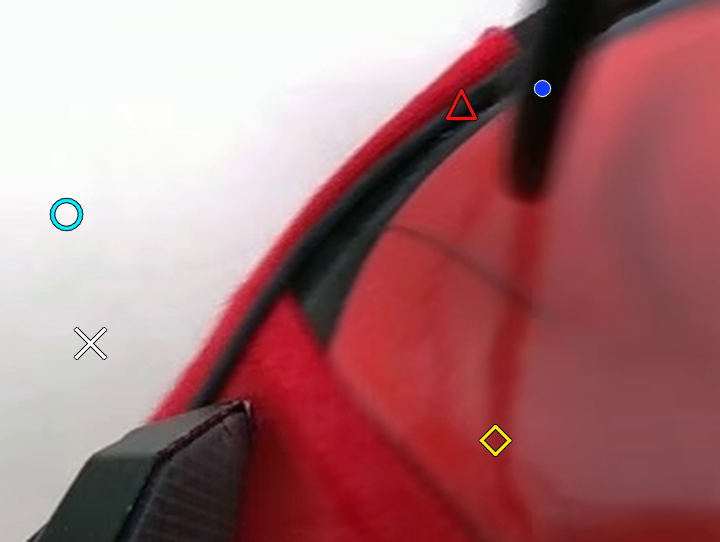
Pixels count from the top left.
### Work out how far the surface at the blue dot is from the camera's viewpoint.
~10.5cm

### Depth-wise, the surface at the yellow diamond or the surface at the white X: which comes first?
the surface at the yellow diamond

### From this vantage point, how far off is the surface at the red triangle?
~11.3cm

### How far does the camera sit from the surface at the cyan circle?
~13.1cm

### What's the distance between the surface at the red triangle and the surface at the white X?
~5.8cm

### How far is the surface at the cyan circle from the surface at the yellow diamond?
~7.1cm

